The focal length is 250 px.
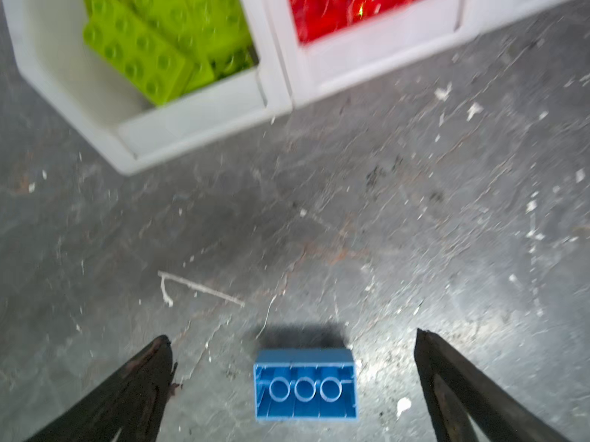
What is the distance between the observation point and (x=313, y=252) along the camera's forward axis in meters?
0.183

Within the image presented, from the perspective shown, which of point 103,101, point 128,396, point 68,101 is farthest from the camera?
point 103,101

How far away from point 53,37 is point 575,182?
12.94 inches

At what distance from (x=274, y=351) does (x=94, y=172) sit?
0.623ft

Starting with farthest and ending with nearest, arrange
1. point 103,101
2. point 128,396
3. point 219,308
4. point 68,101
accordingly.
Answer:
point 219,308 → point 103,101 → point 68,101 → point 128,396

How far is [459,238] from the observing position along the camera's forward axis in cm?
17.4

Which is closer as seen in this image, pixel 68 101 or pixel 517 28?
pixel 68 101

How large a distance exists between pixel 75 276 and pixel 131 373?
17.6 cm

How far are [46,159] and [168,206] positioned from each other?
110 mm

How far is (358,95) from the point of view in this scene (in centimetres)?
18.1

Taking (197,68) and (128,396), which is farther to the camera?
(197,68)

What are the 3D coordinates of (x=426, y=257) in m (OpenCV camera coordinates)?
(0.092, 0.023, 0.176)

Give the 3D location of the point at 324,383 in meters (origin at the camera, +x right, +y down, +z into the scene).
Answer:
(0.019, 0.096, 0.163)

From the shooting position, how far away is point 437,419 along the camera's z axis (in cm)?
8.6

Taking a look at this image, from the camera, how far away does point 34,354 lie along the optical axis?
0.202m

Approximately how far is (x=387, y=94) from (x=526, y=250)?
0.456 feet

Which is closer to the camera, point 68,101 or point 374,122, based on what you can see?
point 68,101

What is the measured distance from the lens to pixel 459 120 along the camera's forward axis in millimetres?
175

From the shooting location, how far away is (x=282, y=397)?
162 millimetres

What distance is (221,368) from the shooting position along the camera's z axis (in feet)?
0.619

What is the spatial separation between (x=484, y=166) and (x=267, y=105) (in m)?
0.154

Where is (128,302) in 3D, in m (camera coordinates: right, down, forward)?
(-0.127, 0.058, 0.195)

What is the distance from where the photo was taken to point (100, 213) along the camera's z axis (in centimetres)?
19.8
